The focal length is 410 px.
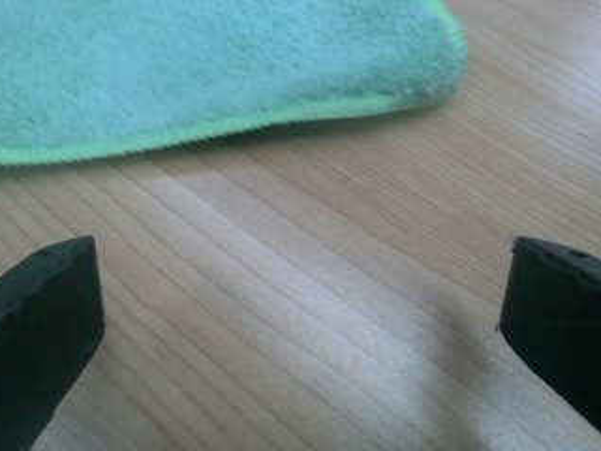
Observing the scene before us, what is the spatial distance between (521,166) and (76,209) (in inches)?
5.57

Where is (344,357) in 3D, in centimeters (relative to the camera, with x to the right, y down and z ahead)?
(1.1, 3.4, 10.7)

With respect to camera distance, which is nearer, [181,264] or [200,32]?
[181,264]

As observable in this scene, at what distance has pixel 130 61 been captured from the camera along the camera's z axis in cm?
14.4

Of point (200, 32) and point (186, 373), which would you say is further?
point (200, 32)

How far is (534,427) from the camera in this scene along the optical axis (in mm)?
103

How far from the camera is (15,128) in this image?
0.421ft

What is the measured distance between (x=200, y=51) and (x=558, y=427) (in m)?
0.155

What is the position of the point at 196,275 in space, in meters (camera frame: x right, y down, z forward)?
(-0.030, 0.014, 0.115)

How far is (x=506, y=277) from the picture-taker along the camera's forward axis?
0.391 feet

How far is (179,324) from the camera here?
108 mm

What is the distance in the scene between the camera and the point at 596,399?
0.070 metres

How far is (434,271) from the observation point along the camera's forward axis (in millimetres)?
119

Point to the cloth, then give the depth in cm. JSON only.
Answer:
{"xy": [151, 64], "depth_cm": 14.3}

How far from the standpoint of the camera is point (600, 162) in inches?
5.43

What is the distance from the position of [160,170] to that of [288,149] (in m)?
0.042

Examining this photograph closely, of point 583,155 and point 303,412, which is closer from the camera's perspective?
point 303,412

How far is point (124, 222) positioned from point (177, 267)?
23 mm
